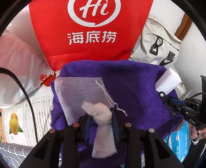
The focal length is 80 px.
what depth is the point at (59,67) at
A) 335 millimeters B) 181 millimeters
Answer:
B) 181 millimeters
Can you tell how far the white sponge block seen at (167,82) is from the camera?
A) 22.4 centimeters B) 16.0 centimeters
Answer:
B) 16.0 centimeters
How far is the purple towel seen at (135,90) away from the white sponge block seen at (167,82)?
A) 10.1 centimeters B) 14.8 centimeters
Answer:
A) 10.1 centimeters
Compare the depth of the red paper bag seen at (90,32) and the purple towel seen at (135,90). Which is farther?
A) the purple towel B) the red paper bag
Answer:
A) the purple towel
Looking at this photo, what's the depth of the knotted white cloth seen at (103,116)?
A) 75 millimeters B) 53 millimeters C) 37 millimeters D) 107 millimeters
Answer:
D) 107 millimeters
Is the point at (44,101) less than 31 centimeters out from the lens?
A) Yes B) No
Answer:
A) Yes
